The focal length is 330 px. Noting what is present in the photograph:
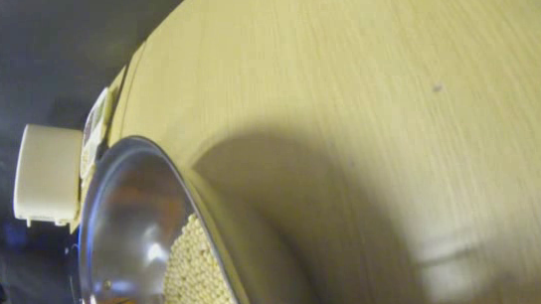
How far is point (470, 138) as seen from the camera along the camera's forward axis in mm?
132

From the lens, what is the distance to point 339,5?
0.213m

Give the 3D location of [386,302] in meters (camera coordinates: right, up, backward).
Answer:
(0.058, -0.089, -0.141)

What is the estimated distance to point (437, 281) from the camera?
0.413ft

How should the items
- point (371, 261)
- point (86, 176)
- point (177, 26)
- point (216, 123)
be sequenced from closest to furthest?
point (371, 261) → point (216, 123) → point (177, 26) → point (86, 176)

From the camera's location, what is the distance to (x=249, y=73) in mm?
262

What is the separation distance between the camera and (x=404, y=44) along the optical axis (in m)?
0.170

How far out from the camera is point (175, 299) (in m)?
0.252

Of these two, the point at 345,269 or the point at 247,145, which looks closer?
the point at 345,269

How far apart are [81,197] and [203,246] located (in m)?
0.563

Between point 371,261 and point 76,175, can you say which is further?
point 76,175

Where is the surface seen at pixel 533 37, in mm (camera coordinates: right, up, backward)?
(129, 78, -116)

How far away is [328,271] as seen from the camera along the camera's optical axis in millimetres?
170

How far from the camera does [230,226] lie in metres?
0.126

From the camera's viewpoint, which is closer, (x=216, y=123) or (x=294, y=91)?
(x=294, y=91)

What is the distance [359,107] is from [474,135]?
0.070m

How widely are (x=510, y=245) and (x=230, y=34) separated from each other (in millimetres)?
307

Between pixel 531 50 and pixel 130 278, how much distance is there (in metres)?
0.379

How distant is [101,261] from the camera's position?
282 mm

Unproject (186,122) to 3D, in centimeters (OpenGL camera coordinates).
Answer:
(-8.6, 3.5, -31.7)

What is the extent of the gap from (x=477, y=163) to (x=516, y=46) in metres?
0.078

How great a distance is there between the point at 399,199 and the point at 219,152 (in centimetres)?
15.8

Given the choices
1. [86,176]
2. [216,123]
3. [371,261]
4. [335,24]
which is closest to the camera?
[371,261]
